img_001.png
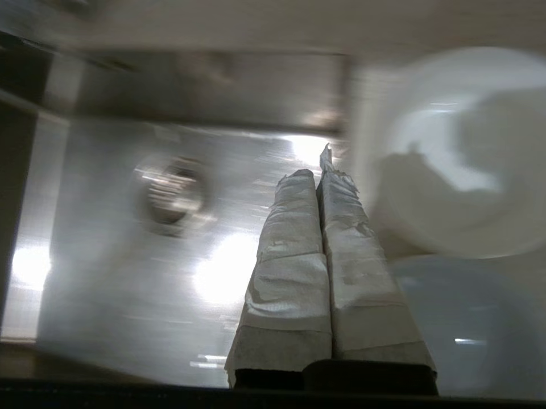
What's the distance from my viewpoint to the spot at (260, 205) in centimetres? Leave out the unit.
50.8
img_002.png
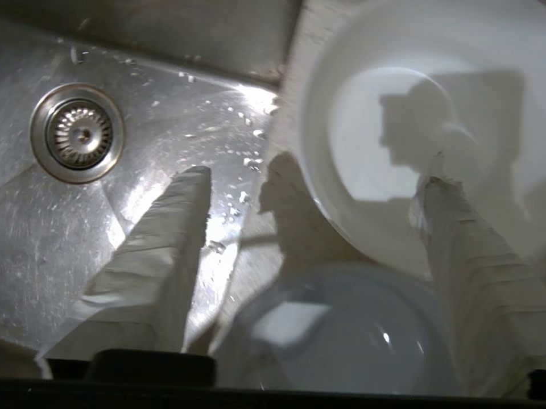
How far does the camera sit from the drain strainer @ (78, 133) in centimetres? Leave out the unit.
44.4
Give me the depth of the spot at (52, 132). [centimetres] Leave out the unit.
44.8
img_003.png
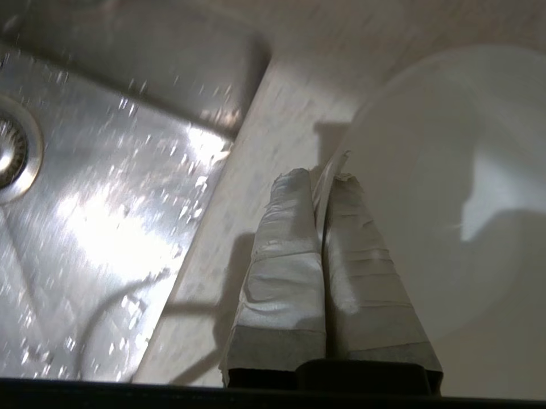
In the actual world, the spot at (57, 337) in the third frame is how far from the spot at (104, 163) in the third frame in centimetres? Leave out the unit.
18.1
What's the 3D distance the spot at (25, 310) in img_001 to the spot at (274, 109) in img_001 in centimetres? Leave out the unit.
50.4
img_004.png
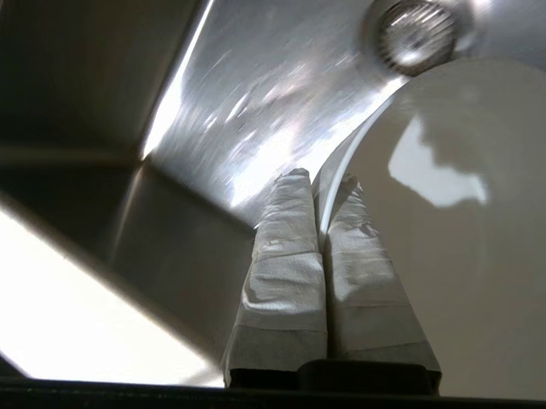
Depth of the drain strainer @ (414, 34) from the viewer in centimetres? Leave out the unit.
37.4
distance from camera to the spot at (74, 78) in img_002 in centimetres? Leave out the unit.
44.0
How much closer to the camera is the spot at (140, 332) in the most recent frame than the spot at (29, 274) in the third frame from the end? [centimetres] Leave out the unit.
19.3
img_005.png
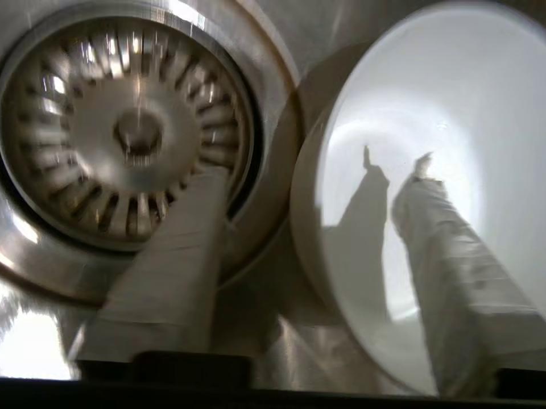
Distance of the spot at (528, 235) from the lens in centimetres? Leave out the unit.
17.9
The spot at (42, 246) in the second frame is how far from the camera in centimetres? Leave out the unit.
43.9
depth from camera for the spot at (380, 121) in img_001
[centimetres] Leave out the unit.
28.2
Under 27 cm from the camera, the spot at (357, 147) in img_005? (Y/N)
Y
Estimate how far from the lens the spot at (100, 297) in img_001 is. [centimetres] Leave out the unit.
56.1
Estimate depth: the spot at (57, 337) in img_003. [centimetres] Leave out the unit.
36.6
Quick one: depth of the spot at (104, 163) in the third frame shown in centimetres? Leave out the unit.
37.5
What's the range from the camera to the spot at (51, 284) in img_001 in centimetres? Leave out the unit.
59.3
